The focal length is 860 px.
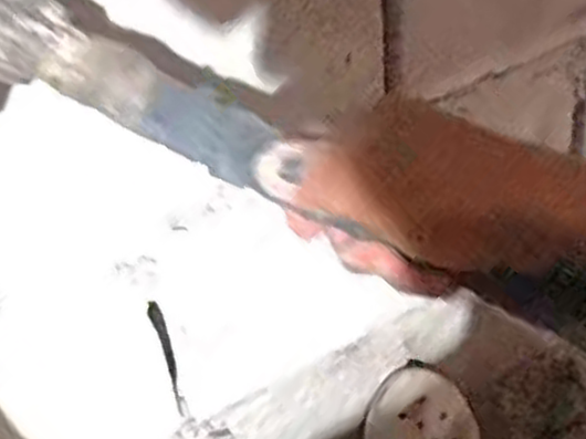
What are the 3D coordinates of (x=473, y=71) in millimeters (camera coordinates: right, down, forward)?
(139, -114, 647)

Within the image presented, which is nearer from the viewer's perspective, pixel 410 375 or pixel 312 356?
pixel 312 356

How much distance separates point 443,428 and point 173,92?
1.839 feet

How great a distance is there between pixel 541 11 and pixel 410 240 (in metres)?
0.402

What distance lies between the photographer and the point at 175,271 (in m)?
0.626

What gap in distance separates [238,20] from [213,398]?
326 mm

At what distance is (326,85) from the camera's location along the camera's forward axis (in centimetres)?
57.8

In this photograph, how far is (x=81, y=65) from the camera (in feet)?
1.044

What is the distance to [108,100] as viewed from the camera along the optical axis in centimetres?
32.4

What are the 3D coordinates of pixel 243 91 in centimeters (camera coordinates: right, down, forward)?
(-3.2, -8.3, 55.3)

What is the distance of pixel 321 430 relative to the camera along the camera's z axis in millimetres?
797

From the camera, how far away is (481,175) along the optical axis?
0.329 metres

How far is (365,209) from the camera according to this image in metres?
0.329

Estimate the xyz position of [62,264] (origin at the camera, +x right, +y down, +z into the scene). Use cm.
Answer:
(-15.0, 2.9, 57.5)

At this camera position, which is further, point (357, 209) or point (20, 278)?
point (20, 278)

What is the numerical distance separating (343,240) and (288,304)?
12.76 inches

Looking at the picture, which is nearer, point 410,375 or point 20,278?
point 20,278

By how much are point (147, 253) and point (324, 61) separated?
17.7 centimetres

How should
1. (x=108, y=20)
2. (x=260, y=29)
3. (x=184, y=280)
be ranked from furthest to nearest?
(x=184, y=280)
(x=260, y=29)
(x=108, y=20)

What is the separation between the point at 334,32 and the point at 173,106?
10.31 inches

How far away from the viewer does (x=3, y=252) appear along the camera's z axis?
0.549m

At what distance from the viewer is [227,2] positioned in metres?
0.521

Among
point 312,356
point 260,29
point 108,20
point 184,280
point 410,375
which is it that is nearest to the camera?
point 108,20
